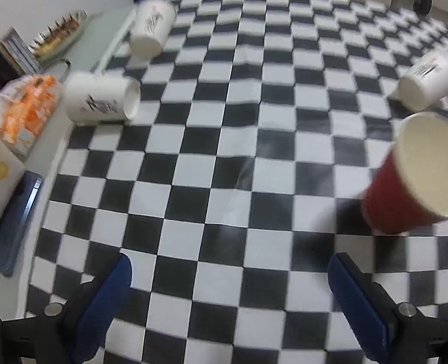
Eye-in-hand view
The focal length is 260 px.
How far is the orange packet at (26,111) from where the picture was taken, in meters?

about 0.330 meters

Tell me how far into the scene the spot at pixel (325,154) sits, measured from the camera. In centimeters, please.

about 29.1 centimeters

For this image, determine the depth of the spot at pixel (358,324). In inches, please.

about 3.1 inches

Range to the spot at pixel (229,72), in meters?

about 0.360 meters

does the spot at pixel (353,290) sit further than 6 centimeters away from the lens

yes

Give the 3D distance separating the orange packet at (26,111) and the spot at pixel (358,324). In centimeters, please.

about 48.0 centimeters

